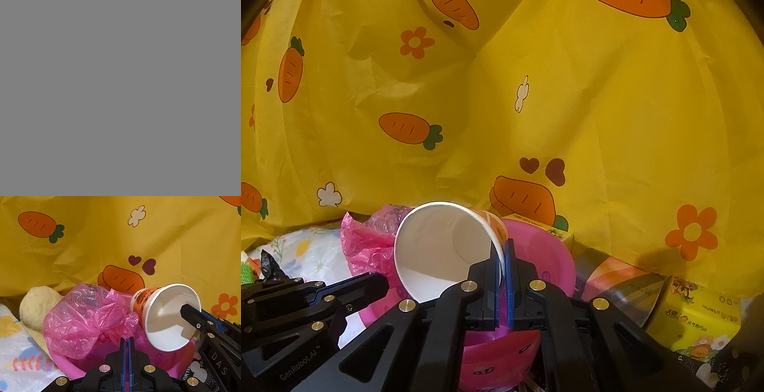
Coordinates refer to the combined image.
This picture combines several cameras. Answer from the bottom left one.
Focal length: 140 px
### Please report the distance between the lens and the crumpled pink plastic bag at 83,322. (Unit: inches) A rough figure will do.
5in

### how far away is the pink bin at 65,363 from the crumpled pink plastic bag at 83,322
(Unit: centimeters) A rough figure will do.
5cm

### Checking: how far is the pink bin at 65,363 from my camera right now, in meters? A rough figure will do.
0.13m

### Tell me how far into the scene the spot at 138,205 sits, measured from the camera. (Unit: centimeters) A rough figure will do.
34cm

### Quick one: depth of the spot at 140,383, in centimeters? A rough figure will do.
6cm

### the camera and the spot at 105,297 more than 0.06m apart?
yes

